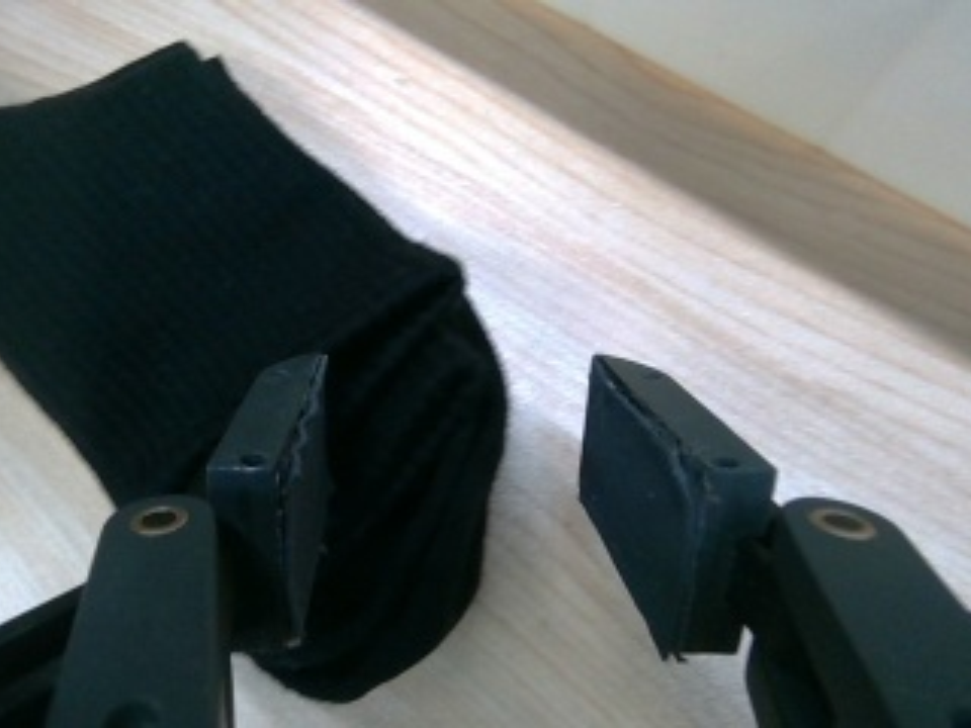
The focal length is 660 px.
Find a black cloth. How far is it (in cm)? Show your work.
Pixel: (107, 219)
Edge pixels: (92, 463), (352, 196)
Apparent span = sqrt((352 - 92)^2 + (463 - 196)^2) = 373 px
Actual span ≈ 7.4 cm
Depth = focal length * actual span / apparent span = 660 * 7.4 / 373 = 13.1 cm
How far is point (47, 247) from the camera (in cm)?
13.5
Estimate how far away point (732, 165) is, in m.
0.141
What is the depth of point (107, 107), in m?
0.147
